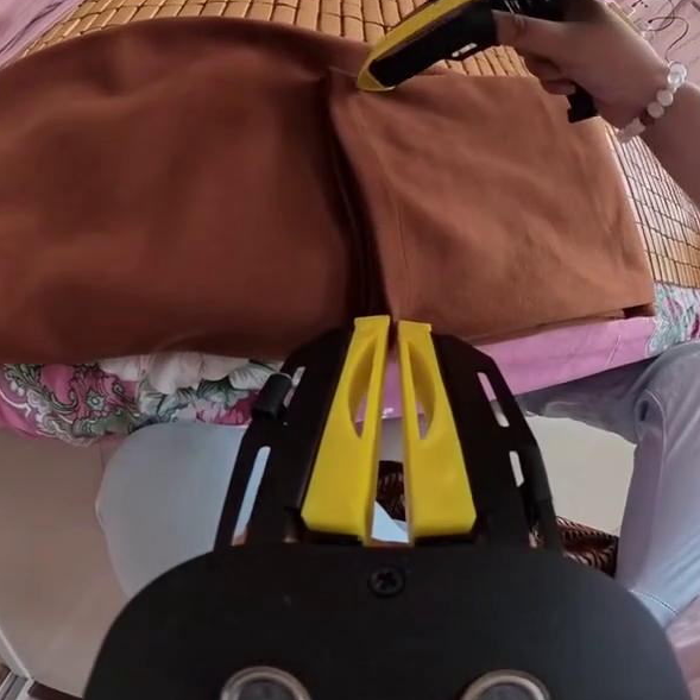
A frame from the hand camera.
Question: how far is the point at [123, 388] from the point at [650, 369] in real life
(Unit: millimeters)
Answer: 653 millimeters

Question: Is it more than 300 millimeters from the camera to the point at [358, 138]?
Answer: no

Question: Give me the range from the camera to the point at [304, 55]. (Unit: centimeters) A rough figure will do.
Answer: 20 centimeters

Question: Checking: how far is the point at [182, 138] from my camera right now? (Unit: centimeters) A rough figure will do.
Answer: 18 centimeters

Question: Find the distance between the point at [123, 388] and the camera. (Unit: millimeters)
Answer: 197 millimeters

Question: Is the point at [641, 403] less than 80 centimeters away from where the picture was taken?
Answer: yes

